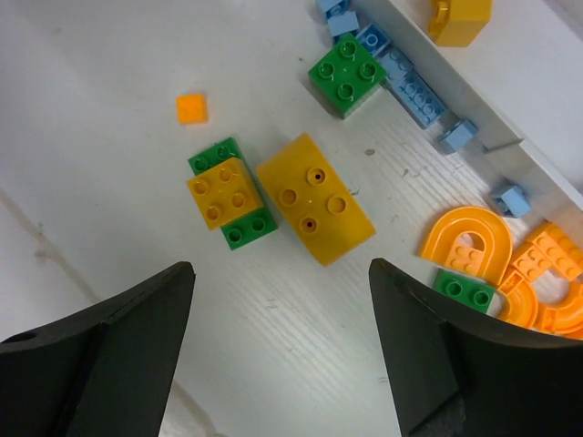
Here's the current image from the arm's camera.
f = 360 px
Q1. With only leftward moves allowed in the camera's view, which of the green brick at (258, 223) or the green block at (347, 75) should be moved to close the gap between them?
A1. The green block

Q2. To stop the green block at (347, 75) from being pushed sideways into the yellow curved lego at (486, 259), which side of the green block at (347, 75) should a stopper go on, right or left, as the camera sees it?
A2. Right

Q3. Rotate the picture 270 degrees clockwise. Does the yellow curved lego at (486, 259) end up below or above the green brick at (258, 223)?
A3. Above

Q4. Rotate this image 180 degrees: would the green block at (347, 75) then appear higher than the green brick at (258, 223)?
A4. No

